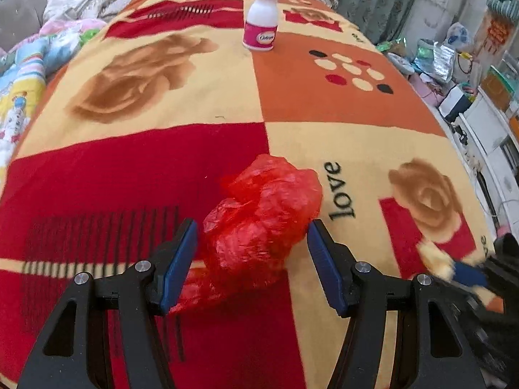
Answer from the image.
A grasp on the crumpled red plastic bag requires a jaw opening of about 5 cm.
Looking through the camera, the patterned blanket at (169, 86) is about 23 cm away.
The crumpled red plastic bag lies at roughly 11 cm from the camera.
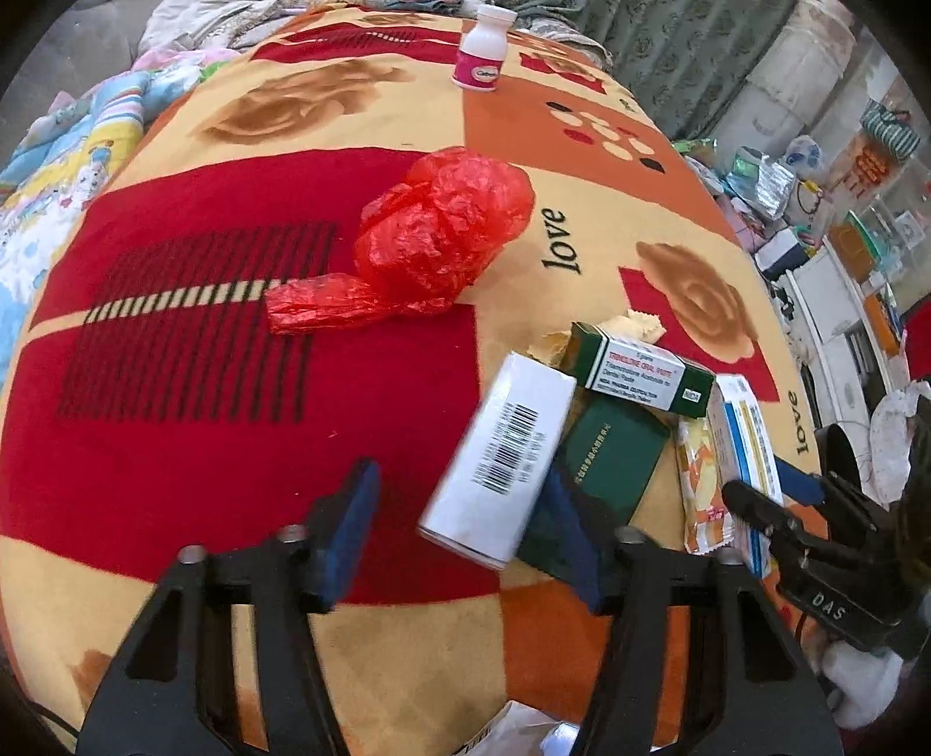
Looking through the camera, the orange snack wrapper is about 14 cm away.
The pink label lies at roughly 27 cm from the camera.
